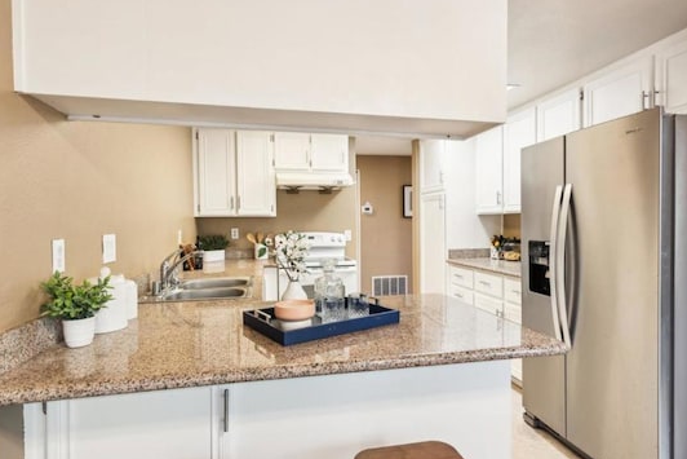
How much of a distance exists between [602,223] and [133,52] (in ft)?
6.99

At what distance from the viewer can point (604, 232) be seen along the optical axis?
6.69 ft

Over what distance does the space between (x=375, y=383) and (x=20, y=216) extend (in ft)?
3.78

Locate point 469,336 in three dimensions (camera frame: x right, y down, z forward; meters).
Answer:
(0.41, 0.34, 1.34)

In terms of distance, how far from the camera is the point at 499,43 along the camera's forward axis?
146cm

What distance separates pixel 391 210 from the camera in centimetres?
593

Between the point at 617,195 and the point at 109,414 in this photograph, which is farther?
the point at 617,195

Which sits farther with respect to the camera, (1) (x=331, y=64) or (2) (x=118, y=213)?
(2) (x=118, y=213)

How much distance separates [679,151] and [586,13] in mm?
823

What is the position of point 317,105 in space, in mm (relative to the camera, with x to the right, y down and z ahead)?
(-86, -407, 1359)

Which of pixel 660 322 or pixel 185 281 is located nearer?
pixel 660 322

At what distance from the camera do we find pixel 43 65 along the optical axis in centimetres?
118

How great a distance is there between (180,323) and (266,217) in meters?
2.62

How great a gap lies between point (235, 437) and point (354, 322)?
0.50m

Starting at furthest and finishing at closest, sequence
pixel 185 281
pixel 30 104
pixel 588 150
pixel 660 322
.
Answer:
pixel 185 281, pixel 588 150, pixel 660 322, pixel 30 104

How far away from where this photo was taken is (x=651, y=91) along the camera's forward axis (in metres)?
2.30

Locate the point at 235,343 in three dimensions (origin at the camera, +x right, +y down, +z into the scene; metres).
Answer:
(-0.33, 0.35, 1.30)

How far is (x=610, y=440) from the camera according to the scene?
6.70 feet

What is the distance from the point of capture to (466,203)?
4.23 metres

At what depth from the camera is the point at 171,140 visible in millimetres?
3026

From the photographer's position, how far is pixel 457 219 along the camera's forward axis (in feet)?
13.9

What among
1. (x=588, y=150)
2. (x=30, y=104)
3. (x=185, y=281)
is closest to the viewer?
(x=30, y=104)

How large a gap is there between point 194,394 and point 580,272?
194 centimetres
